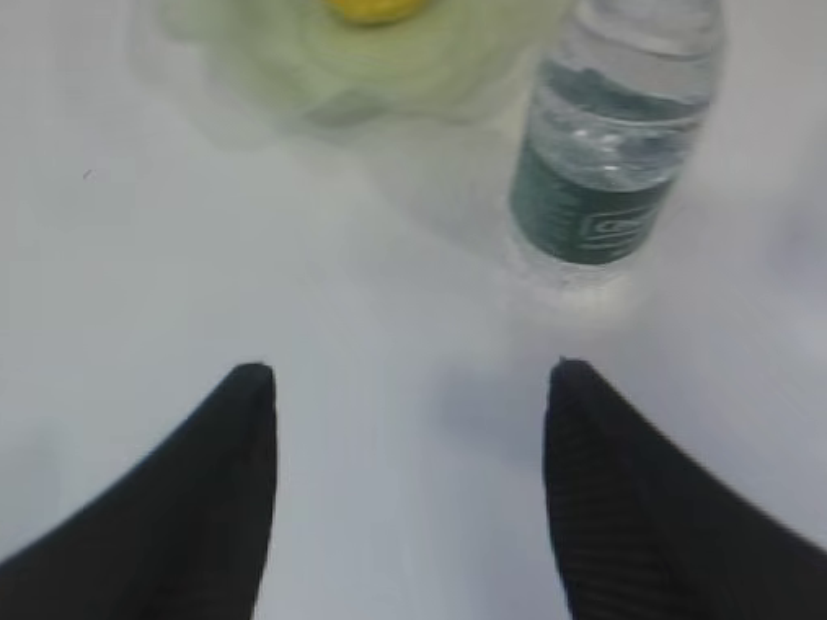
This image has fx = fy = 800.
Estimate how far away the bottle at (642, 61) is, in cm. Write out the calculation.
True size ≈ 5.2 cm
Edges: (562, 26), (715, 94)
Apparent size = √((715 - 562)² + (94 - 26)²) = 167 px
Depth = focal length · true size / apparent size = 800 · 5.2 / 167 = 24.9 cm
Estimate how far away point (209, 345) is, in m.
0.334
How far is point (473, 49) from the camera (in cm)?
41.3
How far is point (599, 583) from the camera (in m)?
0.095
